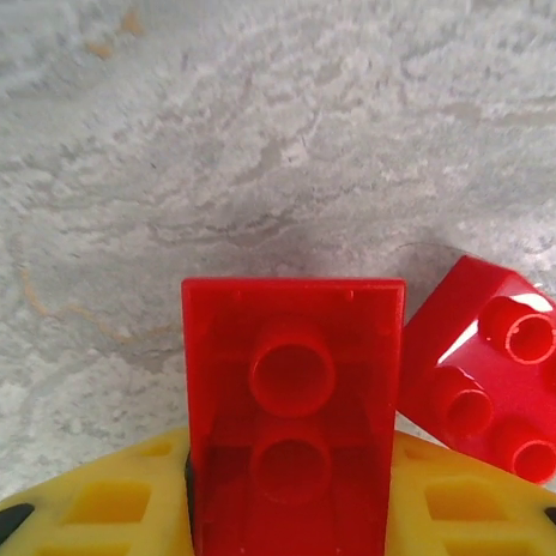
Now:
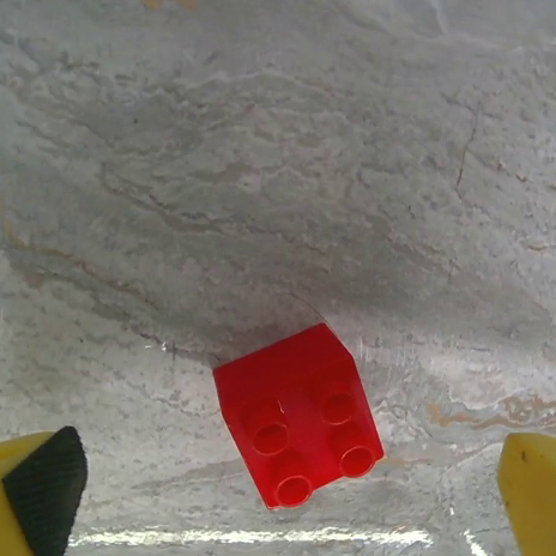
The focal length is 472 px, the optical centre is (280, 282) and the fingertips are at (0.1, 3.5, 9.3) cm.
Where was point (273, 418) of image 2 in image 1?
[458, 387]
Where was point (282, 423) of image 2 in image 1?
[471, 389]
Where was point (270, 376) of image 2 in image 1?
[431, 344]
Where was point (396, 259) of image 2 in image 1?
[508, 136]
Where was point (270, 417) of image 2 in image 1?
[453, 389]
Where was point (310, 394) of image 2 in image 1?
[489, 340]
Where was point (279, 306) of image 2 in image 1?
[402, 263]
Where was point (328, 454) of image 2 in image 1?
[554, 400]
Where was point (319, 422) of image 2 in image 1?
[518, 367]
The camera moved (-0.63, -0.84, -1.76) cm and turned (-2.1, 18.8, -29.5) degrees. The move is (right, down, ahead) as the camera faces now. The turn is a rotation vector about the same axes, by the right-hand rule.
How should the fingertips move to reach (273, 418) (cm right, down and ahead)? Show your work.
Match in image 1: (458, 387)
Lens distortion: small
Without the rotation = (458, 387) rotated by (2.1, -18.8, 29.5) degrees = (236, 397)
Disparity in x = 236 - 273 = -37 px
Pixels from centre = 236 - 280 = -44 px
Depth = (focal length * move right - pixels from centre * move ahead) / disparity = (472 * (-0.63) - (-44) * (-1.76)) / (-37) = (-297.36 - 77.44) / (-37) = -374.8 / (-37) = 10.1 cm
Right of the camera = (x - centre x) * depth / focal length = (273 - 280) * 10.1 / 472 = -0.1 cm
Down from the camera = (y - centre y) * depth / focal length = (418 - 282) * 10.1 / 472 = 2.9 cm
From the fingertips = (right, down, depth) - fingertips = (-0.1, 2.9, 10.1) - (0.1, 3.5, 9.3) = (-0.2, -0.6, 0.8) cm
Is that point where the fingertips would close? maybe
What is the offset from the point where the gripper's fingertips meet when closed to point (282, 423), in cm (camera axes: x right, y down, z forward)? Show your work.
Match in image 1: (471, 389)
Lens distortion: small
Without the rotation = (471, 389) rotated by (2.1, -18.8, 29.5) degrees = (245, 404)
Disparity in x = 245 - 282 = -37 px
Pixels from centre = 245 - 280 = -35 px
Depth = (focal length * move right - pixels from centre * move ahead) / disparity = (472 * (-0.63) - (-35) * (-1.76)) / (-37) = (-297.36 - 61.6) / (-37) = -358.96 / (-37) = 9.7 cm
Right of the camera = (x - centre x) * depth / focal length = (282 - 280) * 9.7 / 472 = 0.0 cm
Down from the camera = (y - centre y) * depth / focal length = (423 - 282) * 9.7 / 472 = 2.9 cm
From the fingertips = (right, down, depth) - fingertips = (0.0, 2.9, 9.7) - (0.1, 3.5, 9.3) = (-0.1, -0.6, 0.4) cm
Is that point where the fingertips would close? maybe
